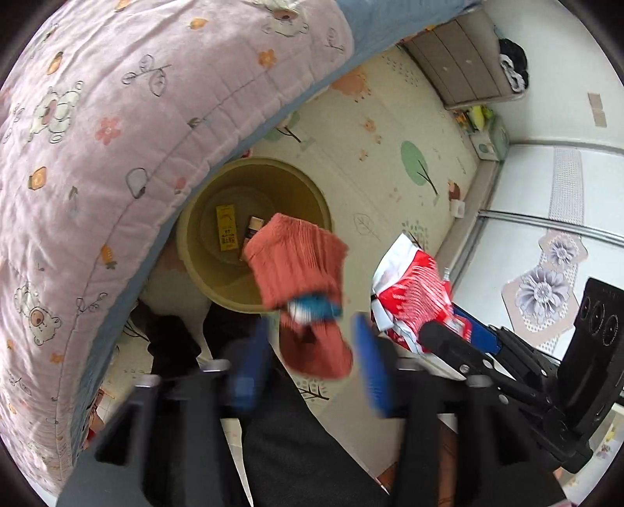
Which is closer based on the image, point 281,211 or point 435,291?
point 435,291

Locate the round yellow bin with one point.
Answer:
[195, 250]

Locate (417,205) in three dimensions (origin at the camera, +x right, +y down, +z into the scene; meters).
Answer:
(0.438, -0.232, 0.918)

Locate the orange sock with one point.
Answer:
(300, 269)

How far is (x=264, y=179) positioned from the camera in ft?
1.74

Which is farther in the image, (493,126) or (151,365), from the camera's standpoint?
(493,126)

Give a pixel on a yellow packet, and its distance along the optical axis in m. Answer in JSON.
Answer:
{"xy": [227, 228], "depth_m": 0.599}

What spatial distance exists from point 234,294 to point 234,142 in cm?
34.8

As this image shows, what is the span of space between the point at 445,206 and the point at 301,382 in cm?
102.0

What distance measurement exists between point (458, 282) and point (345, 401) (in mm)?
751

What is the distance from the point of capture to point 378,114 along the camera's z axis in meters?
0.75

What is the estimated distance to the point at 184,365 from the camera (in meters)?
0.46

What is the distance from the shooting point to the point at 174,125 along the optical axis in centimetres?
12.2

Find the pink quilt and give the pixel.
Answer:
[117,117]

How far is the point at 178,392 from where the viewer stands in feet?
0.20

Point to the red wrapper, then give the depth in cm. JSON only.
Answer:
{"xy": [413, 289], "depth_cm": 14.1}

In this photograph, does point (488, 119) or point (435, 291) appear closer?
point (435, 291)

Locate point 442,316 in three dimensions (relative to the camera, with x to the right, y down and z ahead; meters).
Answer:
(0.081, 0.035, 0.132)

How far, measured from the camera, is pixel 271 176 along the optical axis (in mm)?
479

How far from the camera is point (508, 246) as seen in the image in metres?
0.80

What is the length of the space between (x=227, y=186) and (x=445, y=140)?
1017 millimetres

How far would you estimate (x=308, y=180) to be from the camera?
425 mm
